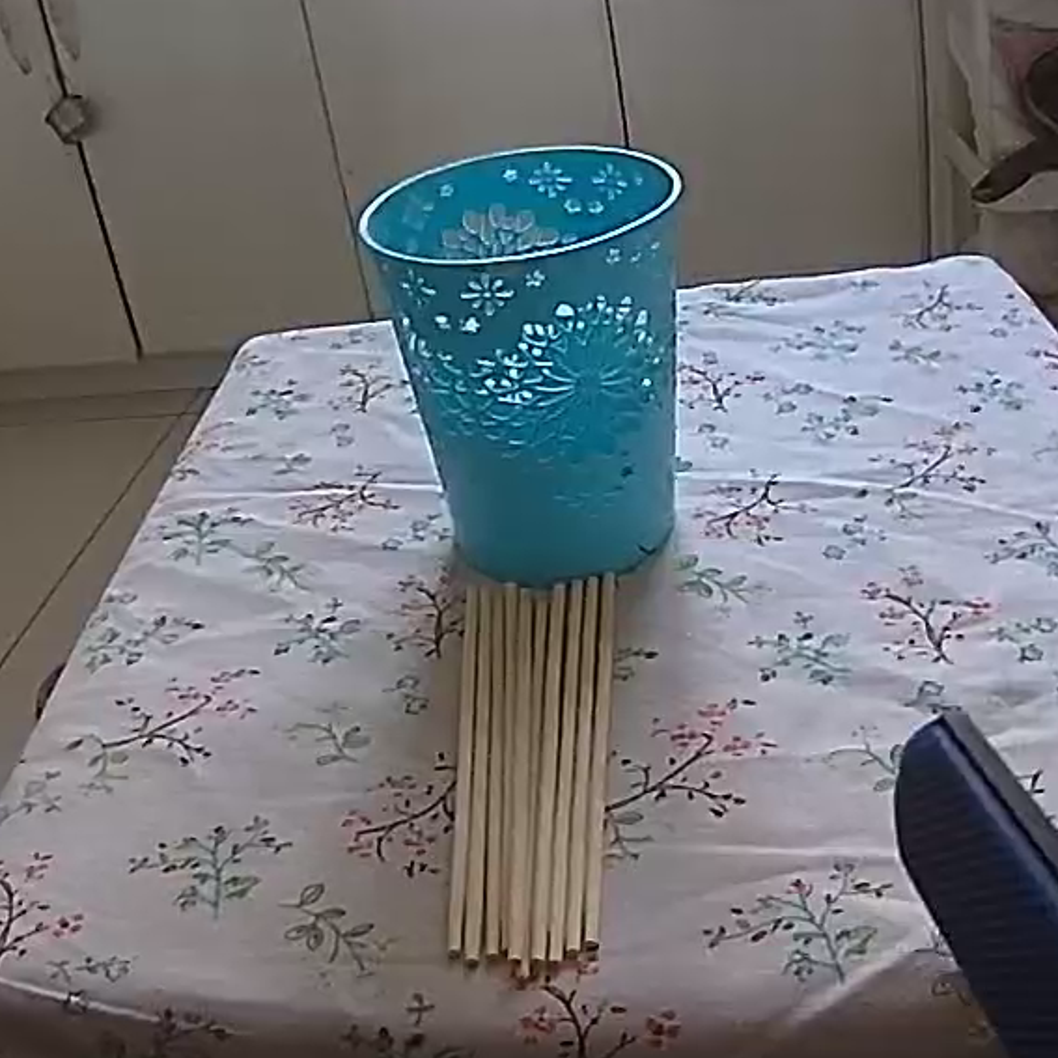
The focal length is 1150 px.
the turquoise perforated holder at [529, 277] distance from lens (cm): 40.1
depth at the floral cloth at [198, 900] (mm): 358
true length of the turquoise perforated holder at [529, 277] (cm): 19.3
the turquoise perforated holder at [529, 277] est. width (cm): 10.5
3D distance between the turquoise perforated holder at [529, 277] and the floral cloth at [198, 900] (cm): 24.4
